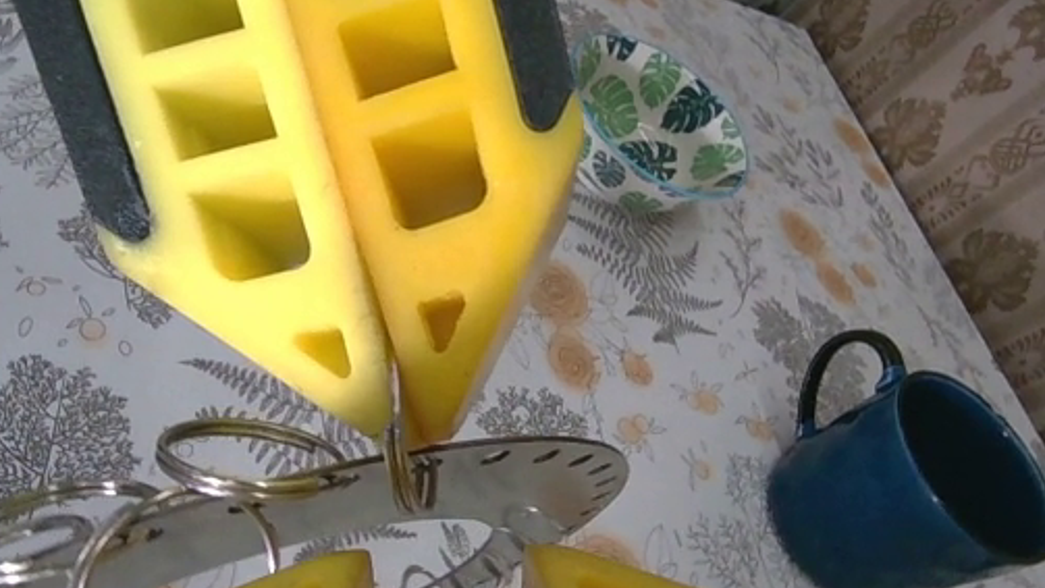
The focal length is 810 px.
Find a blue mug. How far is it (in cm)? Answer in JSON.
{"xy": [913, 497], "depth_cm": 32.8}
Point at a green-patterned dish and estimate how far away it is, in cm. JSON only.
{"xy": [663, 144], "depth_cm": 51.0}
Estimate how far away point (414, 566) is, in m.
0.302
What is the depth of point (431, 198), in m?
0.092
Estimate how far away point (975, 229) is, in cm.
62.3
